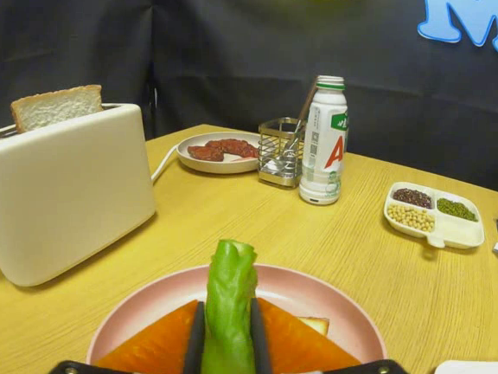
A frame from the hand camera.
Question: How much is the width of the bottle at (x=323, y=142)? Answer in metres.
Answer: I'd estimate 0.058 m.

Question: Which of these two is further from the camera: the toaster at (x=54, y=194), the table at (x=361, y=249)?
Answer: The table is deeper.

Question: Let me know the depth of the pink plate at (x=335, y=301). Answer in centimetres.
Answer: About 20.2 cm from the camera.

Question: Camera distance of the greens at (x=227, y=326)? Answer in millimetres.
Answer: Around 117 mm.

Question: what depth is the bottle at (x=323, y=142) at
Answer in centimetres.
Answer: Approximately 35.5 cm.

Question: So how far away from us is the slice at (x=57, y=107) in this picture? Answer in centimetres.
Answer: It's about 23.1 cm away.

